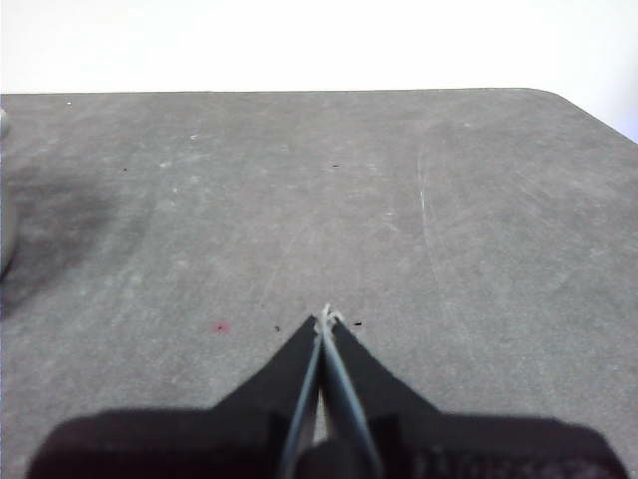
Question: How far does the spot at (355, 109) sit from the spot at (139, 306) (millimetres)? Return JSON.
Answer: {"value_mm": 455}

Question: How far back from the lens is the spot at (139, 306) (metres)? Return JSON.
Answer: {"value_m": 0.307}

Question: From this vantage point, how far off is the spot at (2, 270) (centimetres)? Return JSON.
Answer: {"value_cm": 31.5}

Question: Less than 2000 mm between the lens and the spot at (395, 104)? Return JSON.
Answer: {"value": true}

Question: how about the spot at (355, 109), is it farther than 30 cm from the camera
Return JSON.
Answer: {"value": true}

